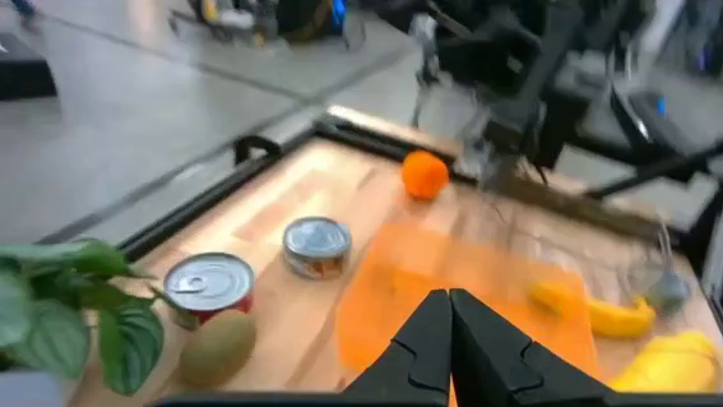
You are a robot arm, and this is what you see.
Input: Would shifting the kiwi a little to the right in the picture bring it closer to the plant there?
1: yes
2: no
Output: 2
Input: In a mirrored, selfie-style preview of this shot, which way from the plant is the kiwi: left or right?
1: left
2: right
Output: 1
